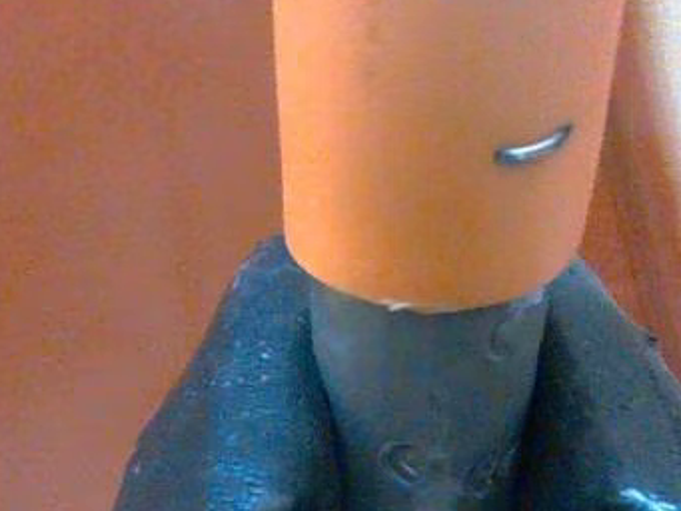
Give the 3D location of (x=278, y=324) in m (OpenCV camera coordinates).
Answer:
(-0.005, 0.006, 0.071)

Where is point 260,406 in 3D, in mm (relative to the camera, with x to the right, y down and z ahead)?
(-6, 12, 65)

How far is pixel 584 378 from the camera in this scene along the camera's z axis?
68 millimetres

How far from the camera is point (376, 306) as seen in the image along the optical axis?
6.1cm

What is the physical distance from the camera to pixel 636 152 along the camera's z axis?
591 millimetres

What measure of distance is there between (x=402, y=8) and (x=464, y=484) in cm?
4.1

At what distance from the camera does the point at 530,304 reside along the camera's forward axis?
0.063 metres

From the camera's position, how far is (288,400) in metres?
0.066

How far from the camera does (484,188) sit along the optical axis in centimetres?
5.6

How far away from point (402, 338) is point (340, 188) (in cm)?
1.2

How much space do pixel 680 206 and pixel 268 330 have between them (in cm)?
62.1

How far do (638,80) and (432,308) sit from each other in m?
0.551

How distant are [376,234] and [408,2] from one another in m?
0.016

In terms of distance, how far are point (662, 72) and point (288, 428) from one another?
56.1 centimetres

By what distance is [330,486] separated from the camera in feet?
0.224

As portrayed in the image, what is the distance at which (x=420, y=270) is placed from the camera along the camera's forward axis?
0.058 meters

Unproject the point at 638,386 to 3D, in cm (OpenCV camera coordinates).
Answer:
(2.4, 1.1, 6.7)

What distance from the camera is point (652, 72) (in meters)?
0.557
